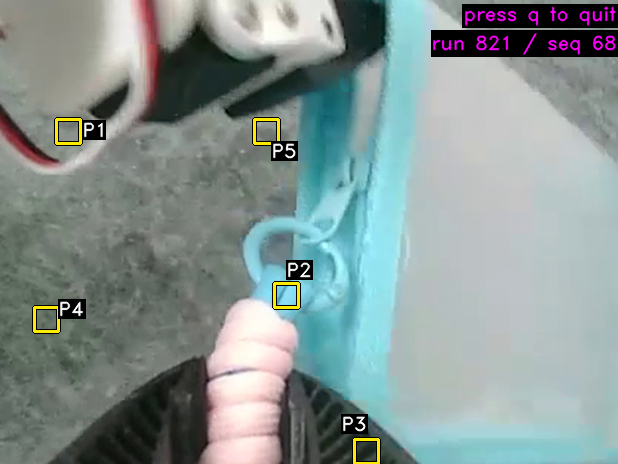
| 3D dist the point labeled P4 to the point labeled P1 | 78 millimetres |
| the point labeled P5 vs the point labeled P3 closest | the point labeled P3 |
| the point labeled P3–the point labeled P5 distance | 205 millimetres |
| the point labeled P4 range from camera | 250 millimetres |
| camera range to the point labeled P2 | 148 millimetres |
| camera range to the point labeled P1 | 273 millimetres |
